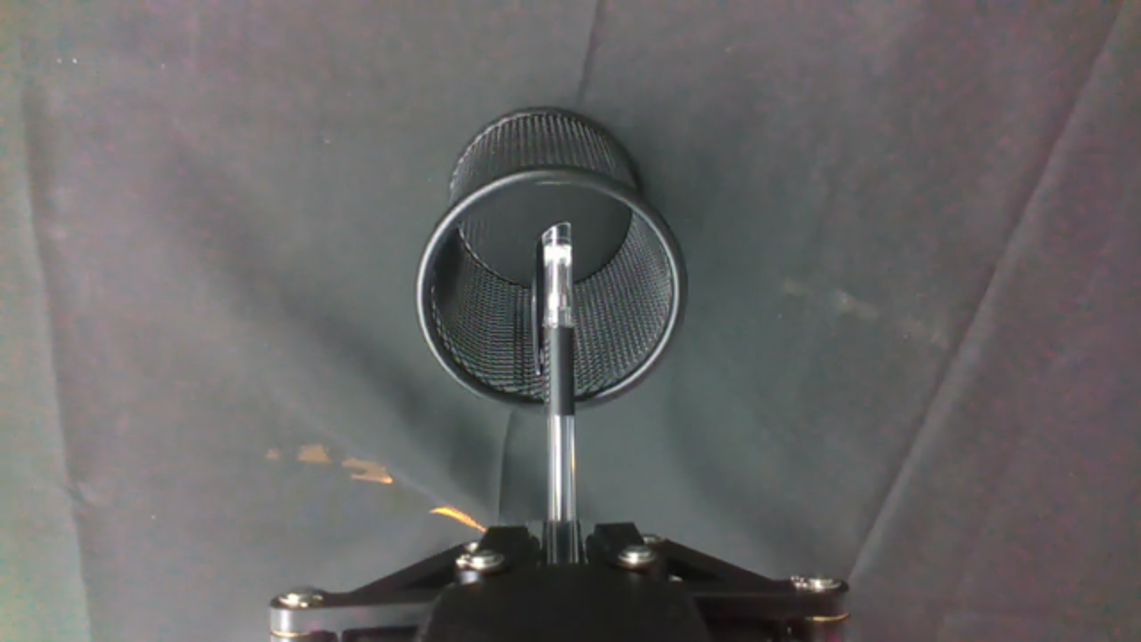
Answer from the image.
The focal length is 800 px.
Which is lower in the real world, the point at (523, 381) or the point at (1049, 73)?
the point at (1049, 73)
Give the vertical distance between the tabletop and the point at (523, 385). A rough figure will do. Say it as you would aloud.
three inches
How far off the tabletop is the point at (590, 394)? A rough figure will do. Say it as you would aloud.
four inches
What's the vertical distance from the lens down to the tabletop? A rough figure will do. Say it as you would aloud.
thirteen inches
